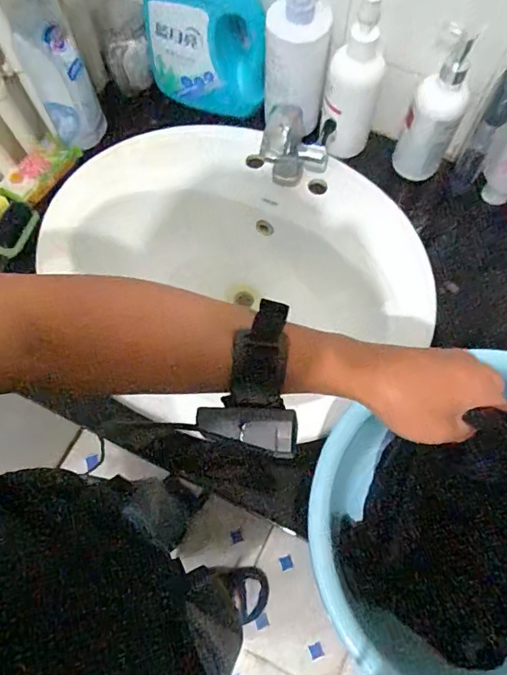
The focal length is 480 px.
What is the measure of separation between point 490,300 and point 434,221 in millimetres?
146

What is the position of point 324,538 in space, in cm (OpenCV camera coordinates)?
(6.9, 19.7, 45.7)

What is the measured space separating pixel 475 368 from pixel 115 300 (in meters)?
0.251

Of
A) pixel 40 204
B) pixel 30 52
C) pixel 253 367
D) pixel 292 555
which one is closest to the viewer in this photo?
pixel 253 367

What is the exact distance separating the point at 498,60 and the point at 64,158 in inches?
22.83

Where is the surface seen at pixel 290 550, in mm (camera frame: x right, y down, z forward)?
(99, 559, 1226)

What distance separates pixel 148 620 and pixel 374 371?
288 mm

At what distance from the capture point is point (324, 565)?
449 millimetres

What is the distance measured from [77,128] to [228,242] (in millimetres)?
261

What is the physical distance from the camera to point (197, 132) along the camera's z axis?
708 millimetres

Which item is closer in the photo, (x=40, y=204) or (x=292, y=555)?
(x=40, y=204)

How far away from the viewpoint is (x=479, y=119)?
626 millimetres

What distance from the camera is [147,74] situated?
2.434 ft

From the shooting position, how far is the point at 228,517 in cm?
122.4

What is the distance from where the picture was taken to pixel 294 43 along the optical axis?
61.3cm

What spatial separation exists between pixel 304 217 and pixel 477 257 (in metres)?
0.266

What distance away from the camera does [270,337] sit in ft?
1.027

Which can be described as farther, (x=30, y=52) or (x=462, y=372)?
(x=30, y=52)

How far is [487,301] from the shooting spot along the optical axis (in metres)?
0.709

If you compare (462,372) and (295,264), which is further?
(295,264)

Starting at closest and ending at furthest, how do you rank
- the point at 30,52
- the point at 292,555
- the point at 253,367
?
the point at 253,367 → the point at 30,52 → the point at 292,555

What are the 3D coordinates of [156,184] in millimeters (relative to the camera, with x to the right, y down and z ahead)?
(-138, -218, 702)

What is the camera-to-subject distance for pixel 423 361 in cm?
32.6
